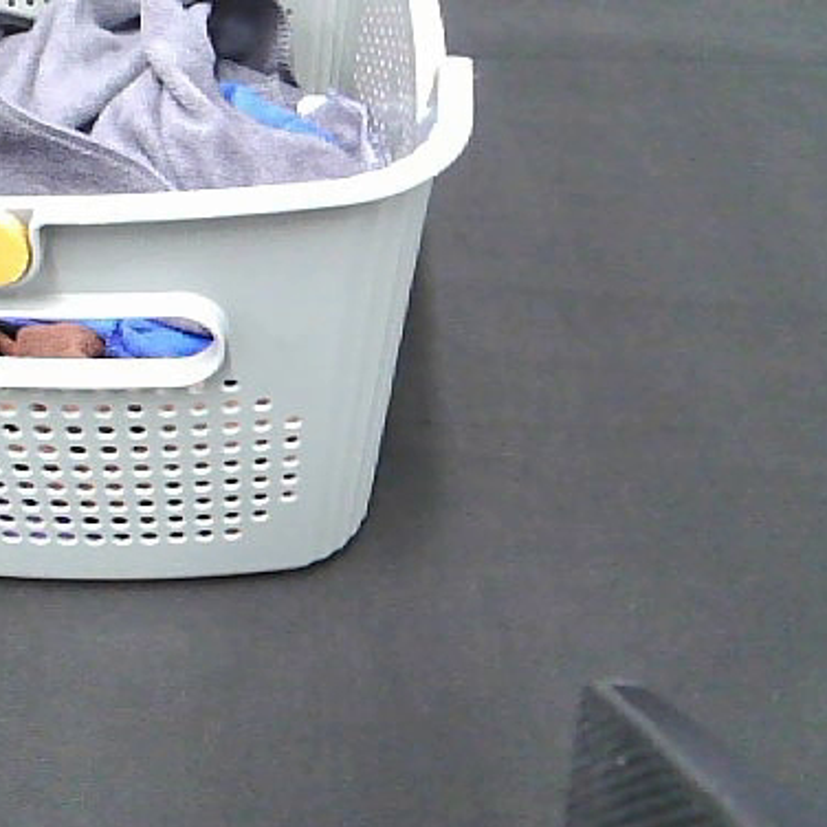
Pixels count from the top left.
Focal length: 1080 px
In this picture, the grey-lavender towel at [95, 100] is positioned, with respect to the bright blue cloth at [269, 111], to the left.
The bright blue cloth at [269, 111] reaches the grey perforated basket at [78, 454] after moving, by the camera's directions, 6.3 centimetres to the left, 16.5 centimetres down and 15.3 centimetres back.
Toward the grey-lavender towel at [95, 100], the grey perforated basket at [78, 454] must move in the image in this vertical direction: up.
